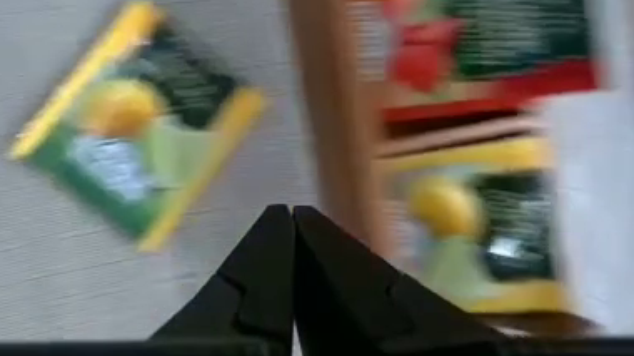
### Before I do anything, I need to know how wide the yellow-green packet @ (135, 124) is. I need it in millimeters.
about 70 mm

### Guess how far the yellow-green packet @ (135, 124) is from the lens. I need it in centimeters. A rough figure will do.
about 22 cm

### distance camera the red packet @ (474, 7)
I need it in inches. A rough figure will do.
about 8 in

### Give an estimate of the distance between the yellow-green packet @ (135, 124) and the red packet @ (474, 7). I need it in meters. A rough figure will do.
about 0.13 m

